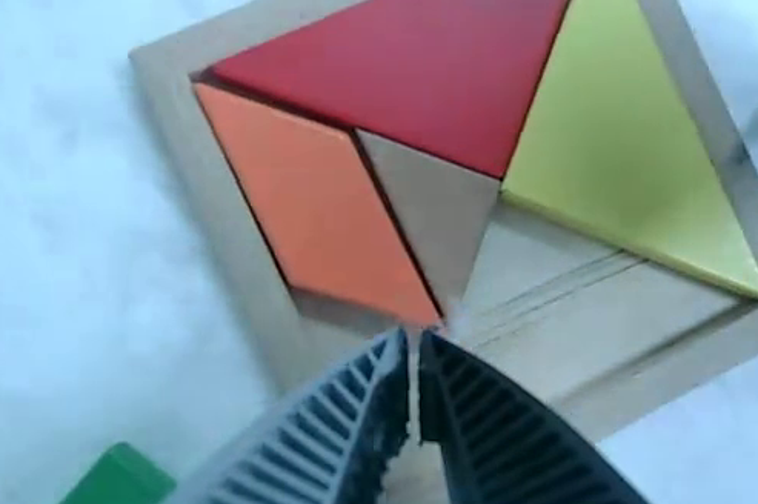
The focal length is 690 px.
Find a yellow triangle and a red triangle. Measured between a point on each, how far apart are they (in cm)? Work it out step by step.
Yellow triangle: pixel (612, 162), depth ≈ 16.0 cm
Red triangle: pixel (432, 65), depth ≈ 15.7 cm
Gap in the image plane ≈ 4.7 cm
Depth gap = 16.0 - 15.7 = 0.3 cm
Total distance = sqrt(gap in the image plane^2 + depth gap^2) = sqrt(4.7^2 + 0.3^2) = 4.7 cm
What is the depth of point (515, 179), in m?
0.156
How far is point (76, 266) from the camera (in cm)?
15.1
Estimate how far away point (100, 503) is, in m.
0.141
